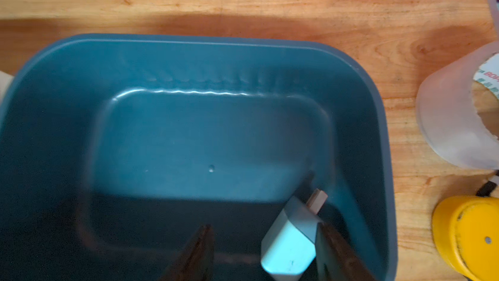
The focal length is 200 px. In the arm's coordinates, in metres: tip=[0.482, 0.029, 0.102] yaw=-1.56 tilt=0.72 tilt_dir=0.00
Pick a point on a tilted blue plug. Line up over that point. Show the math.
Tilted blue plug: pixel (290, 252)
Where the gripper would land: (264, 208)
Error right in the image ≈ 0.017 m
Error up in the image ≈ -0.019 m
Image right, in the arm's axes = (cos(yaw), sin(yaw)) = (cos(-1.56), sin(-1.56)) = (0.011, -1.000)
Image up, in the arm's axes = (-sin(yaw), cos(yaw)) = (1.000, 0.011)
Move = error right · image right + error up · image up = 0.017 · (0.011, -1.000) + (-0.019) · (1.000, 0.011) = (-0.019, -0.017) m
Goal = tip + move = (0.482, 0.029) + (-0.019, -0.017) = (0.463, 0.012) m
Length of the move = √((-0.019)² + (-0.017)²) = 0.025 m
Lined up already (within 0.02 m)? 0.025 ≥ 0.02, so no
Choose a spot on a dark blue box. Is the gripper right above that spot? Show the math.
Dark blue box: pixel (201, 62)
Where the gripper would land: (264, 208)
Error right in the image ≈ -0.050 m
Error up in the image ≈ 0.104 m
Image right, in the arm's axes = (cos(yaw), sin(yaw)) = (cos(-1.56), sin(-1.56)) = (0.011, -1.000)
Image up, in the arm's axes = (-sin(yaw), cos(yaw)) = (1.000, 0.011)
Move = error right · image right + error up · image up = -0.050 · (0.011, -1.000) + 0.104 · (1.000, 0.011) = (0.103, 0.051) m
Goal = tip + move = (0.482, 0.029) + (0.103, 0.051) = (0.585, 0.080) m
Length of the move = √(0.103² + 0.051²) = 0.115 m
Lined up (within 0.02 m)? 0.115 ≥ 0.02, so no
